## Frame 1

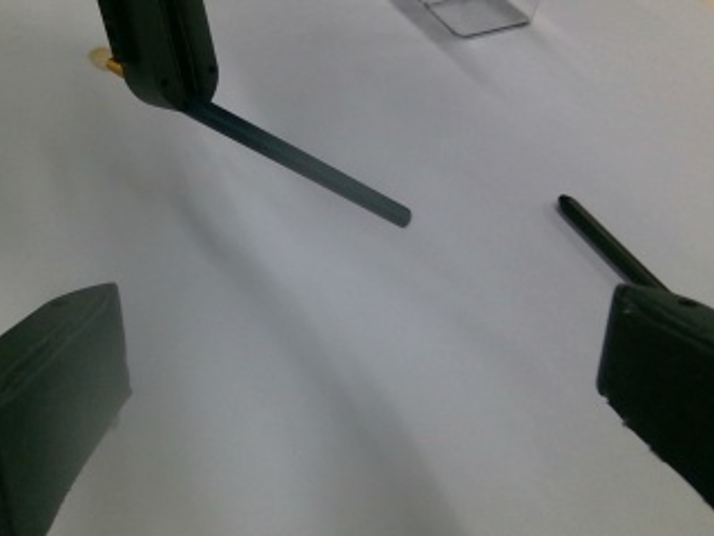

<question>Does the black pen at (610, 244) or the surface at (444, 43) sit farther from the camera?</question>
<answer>I think the surface at (444, 43).</answer>
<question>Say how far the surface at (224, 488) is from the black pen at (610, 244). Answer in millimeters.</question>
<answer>Around 181 mm, point to point.</answer>
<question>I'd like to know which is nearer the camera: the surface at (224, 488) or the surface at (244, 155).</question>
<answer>The nearer one is the surface at (224, 488).</answer>
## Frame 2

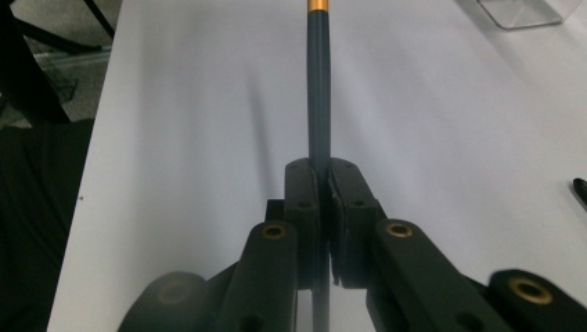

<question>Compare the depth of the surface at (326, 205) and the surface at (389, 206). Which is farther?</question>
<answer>It would be the surface at (389, 206).</answer>
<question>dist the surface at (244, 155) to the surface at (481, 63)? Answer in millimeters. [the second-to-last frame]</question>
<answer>Looks like 157 mm.</answer>
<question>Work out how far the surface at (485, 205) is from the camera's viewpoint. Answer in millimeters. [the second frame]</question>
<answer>I'd estimate 170 mm.</answer>
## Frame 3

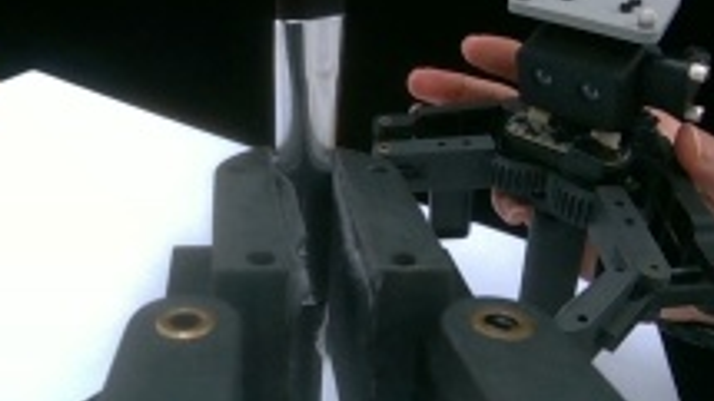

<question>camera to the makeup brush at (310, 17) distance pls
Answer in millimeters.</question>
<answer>Around 89 mm.</answer>
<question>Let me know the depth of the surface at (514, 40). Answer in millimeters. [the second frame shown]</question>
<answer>Around 239 mm.</answer>
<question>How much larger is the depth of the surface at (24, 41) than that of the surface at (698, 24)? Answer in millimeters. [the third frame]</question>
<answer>That's about 262 mm.</answer>
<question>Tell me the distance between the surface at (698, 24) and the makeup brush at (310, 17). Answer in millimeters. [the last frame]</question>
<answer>1084 mm</answer>
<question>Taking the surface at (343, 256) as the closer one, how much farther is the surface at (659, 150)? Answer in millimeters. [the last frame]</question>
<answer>About 206 mm further away.</answer>
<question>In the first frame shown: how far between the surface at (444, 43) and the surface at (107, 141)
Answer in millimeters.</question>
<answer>About 209 mm.</answer>
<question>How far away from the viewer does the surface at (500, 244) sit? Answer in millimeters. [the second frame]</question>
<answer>158 mm.</answer>
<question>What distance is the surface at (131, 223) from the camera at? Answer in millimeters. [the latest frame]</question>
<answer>I'd say 411 mm.</answer>
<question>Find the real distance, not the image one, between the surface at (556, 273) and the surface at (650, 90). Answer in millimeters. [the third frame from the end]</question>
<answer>Just about 155 mm.</answer>
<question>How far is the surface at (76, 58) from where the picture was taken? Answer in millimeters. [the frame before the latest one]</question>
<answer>Depth: 1219 mm.</answer>
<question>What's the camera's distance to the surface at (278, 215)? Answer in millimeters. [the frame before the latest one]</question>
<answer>Maybe 83 mm.</answer>
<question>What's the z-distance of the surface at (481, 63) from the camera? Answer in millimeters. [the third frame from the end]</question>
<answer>Looks like 297 mm.</answer>
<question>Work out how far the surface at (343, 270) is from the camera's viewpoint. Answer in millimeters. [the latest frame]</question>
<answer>Roughly 89 mm.</answer>
